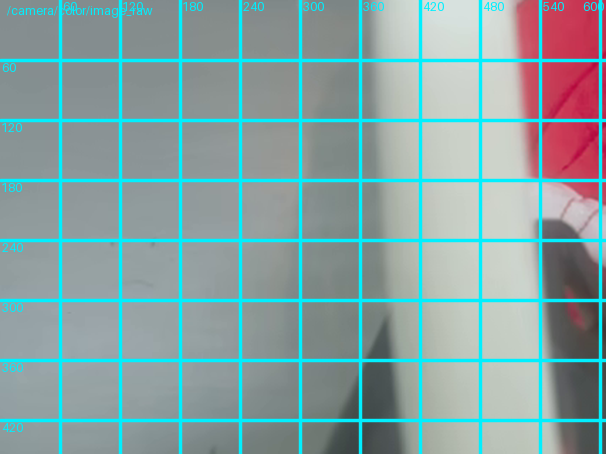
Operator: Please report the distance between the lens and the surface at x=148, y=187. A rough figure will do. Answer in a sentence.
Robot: The surface at x=148, y=187 sits about 9 inches away.
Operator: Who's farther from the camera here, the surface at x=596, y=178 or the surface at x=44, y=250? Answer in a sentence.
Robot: The surface at x=44, y=250 is farther.
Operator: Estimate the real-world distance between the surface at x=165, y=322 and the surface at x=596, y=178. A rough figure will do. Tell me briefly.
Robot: About 5 inches apart.
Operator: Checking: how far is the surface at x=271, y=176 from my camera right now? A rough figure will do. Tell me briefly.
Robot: About 9 inches.
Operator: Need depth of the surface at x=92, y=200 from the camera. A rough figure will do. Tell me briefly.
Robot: About 9 inches from the camera.
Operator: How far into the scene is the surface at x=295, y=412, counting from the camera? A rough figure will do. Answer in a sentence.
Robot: The surface at x=295, y=412 sits about 8 inches away.
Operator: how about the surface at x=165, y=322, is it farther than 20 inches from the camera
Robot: No
